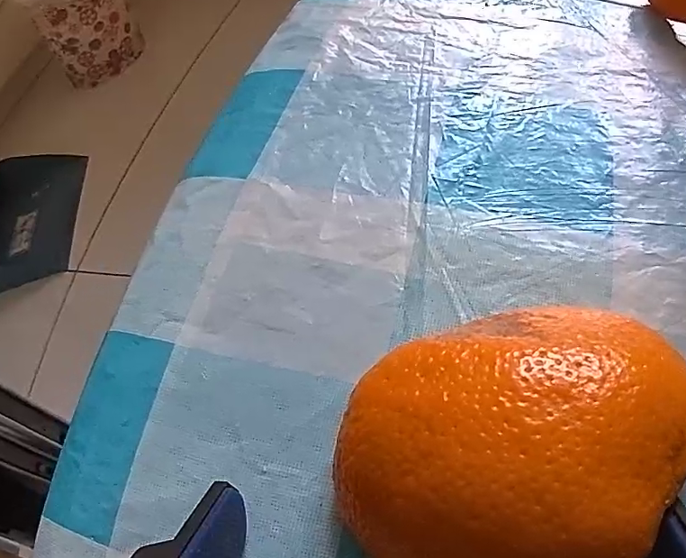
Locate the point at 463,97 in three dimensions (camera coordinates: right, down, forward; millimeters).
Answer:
(40, -64, 184)

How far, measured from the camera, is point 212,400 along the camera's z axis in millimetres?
136

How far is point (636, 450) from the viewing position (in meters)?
0.084

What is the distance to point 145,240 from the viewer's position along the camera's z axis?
769mm

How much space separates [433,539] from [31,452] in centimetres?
55.0

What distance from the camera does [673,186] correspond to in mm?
152

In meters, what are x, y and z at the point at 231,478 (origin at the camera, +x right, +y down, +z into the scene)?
(-0.028, 0.046, 0.125)

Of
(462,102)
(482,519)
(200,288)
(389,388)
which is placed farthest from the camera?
(462,102)

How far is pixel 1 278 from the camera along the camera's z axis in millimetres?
764

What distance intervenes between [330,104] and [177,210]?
0.064 metres

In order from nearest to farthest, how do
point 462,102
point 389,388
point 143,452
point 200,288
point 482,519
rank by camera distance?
1. point 482,519
2. point 389,388
3. point 143,452
4. point 200,288
5. point 462,102

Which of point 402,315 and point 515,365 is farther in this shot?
point 402,315

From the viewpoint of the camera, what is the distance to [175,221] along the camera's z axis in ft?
0.564

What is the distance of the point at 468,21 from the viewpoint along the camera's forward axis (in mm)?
210

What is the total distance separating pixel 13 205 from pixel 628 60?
96.1 centimetres

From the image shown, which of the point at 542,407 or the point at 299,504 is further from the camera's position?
the point at 299,504

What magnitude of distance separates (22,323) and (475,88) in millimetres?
777

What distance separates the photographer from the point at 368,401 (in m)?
0.107

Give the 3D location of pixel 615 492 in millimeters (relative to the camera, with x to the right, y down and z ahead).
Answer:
(45, 36, 80)

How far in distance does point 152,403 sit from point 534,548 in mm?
102

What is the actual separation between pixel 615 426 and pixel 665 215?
9.1cm

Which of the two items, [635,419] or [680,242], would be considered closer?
[635,419]

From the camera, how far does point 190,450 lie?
13.0cm
